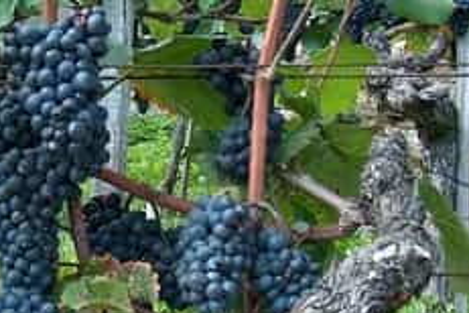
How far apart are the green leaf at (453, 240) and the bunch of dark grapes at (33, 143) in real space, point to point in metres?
0.37 m
